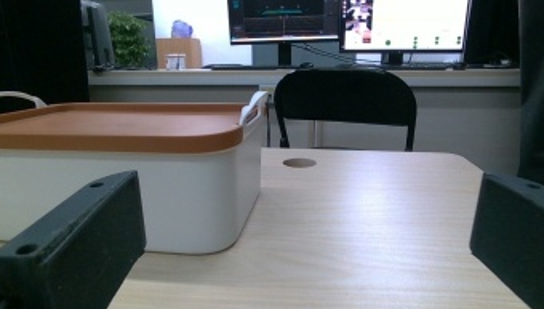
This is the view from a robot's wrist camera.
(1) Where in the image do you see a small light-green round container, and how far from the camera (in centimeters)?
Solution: Not found.
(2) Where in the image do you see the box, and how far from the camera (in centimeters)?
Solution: (175,194), 25 cm
